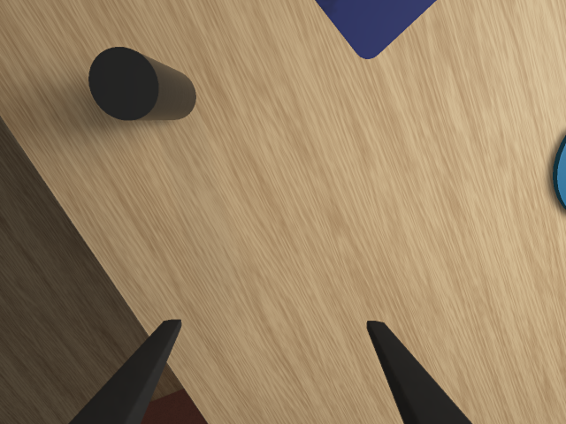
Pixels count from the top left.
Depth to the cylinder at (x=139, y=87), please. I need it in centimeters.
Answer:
15.0
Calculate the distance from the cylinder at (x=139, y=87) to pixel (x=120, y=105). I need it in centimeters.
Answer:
1.2
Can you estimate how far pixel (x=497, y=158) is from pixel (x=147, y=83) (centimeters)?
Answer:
22.9
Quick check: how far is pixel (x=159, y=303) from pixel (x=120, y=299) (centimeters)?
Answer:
118.6
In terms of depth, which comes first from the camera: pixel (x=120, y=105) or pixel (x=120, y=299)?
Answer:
pixel (x=120, y=105)
